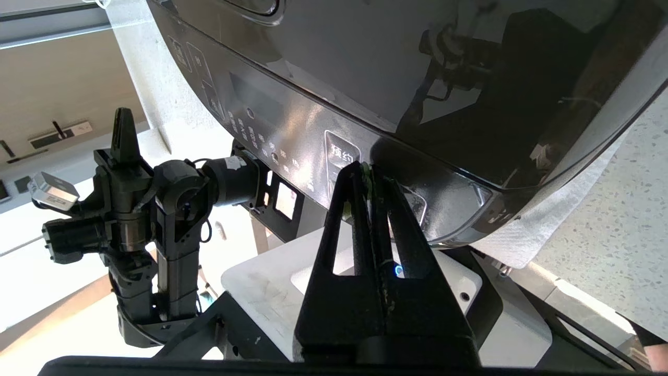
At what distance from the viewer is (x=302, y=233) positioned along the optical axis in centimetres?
55.5

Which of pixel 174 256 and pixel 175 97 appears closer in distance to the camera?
pixel 174 256

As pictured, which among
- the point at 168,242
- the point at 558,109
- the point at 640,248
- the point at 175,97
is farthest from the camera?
the point at 175,97

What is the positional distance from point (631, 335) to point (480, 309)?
126 mm

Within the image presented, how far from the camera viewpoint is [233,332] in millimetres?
261

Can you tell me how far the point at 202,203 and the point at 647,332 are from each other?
21.84 inches

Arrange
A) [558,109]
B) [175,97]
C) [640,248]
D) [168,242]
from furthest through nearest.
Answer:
[175,97], [168,242], [640,248], [558,109]

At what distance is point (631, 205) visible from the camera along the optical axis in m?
0.250

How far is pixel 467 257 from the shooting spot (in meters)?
0.393

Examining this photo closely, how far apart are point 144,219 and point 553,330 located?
536 millimetres

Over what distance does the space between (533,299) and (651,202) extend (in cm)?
15.5

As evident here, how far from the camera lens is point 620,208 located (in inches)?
10.08

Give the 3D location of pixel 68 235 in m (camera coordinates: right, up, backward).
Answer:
(-0.350, -0.064, -0.436)

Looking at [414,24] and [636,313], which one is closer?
[414,24]

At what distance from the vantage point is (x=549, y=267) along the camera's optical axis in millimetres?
321

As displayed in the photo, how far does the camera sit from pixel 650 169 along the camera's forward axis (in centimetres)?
23.3

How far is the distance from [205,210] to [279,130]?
428mm

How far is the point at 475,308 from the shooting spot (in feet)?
1.224

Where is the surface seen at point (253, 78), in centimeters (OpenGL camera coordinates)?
(-3.9, 5.2, -16.0)

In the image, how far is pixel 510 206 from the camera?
106 mm

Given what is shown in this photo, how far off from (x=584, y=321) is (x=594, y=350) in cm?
2.8

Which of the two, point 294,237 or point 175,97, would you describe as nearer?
point 294,237

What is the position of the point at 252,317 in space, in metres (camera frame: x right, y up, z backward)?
(-0.066, -0.102, -0.264)
